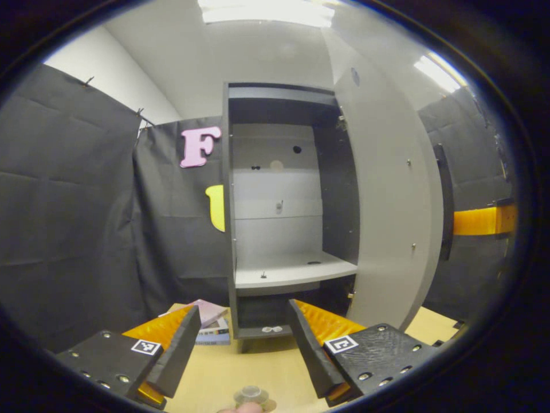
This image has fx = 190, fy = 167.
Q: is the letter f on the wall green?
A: no, the f is pinkish purple.
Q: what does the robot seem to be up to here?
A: it looks like the gripper is working around a cabinet with its door open.
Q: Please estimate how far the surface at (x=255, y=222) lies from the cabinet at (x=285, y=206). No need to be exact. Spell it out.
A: One hundred forty-nine millimetres.
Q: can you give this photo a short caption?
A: gripper facing an open grey cabinet
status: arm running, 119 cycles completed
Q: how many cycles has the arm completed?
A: 119 cycles
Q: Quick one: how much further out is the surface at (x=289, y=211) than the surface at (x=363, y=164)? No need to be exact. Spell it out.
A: Two hundred eighty-eight millimetres.
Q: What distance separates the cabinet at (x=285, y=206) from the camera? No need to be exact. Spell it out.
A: Seven hundred seventy-two millimetres.
